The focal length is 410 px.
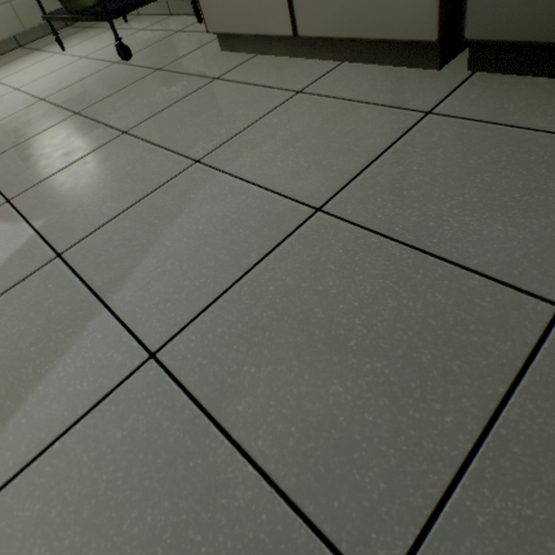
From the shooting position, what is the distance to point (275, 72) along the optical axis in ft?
5.41

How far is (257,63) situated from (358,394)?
5.25ft

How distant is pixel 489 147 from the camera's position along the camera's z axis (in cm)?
102

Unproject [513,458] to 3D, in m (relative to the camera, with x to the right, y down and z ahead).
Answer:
(0.30, 0.23, 0.59)

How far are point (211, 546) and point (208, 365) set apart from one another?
0.27 meters

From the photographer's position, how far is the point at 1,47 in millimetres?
3337

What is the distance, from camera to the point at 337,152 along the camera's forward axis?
1.14 meters

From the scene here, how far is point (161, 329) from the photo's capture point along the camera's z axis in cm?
84

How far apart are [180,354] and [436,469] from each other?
0.45m

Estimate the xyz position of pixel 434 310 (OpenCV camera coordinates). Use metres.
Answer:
(0.27, 0.05, 0.75)

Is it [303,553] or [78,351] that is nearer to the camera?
[303,553]

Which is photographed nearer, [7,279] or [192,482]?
[192,482]

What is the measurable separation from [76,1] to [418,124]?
240 cm

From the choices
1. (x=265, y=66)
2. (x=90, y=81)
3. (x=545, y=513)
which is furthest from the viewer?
(x=90, y=81)

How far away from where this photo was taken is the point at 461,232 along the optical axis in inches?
33.8

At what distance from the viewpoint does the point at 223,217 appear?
1.05 m

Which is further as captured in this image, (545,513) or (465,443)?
(465,443)

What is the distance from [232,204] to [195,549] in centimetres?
74

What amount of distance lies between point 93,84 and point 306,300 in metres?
2.02

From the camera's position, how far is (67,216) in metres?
1.21

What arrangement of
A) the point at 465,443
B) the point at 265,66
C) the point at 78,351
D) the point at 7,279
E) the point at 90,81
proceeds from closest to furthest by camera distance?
the point at 465,443 → the point at 78,351 → the point at 7,279 → the point at 265,66 → the point at 90,81

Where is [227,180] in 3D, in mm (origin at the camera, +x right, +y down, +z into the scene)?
(-147, -288, 1166)

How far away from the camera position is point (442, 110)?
1183 mm
